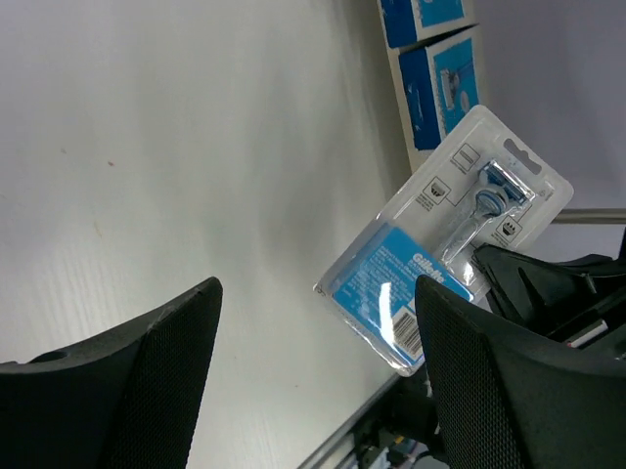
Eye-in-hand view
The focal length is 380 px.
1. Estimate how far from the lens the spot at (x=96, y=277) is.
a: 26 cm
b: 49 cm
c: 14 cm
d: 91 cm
a
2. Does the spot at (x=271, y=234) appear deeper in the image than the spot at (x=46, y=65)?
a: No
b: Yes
b
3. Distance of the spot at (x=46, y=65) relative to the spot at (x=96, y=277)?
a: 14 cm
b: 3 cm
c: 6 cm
a
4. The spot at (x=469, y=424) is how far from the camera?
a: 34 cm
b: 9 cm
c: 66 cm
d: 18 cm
b
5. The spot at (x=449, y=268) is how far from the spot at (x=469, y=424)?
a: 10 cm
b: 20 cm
b
